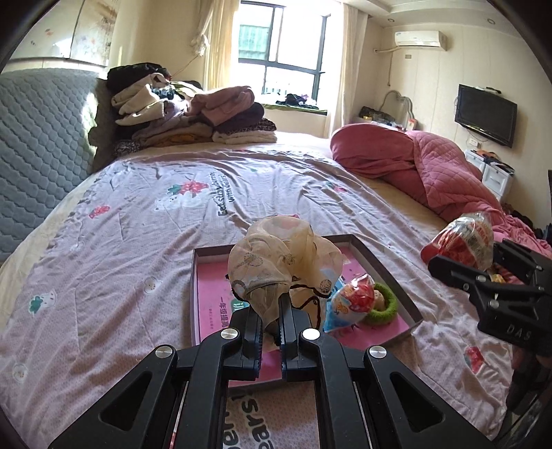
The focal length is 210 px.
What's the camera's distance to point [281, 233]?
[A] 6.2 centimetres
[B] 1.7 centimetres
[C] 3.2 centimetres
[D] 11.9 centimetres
D
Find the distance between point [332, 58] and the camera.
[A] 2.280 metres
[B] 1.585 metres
A
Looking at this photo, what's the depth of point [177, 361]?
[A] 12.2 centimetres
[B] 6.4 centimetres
B
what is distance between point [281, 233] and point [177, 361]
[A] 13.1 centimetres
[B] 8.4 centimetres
B
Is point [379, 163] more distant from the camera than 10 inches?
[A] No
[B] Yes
B
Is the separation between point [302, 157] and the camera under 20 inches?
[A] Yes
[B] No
B
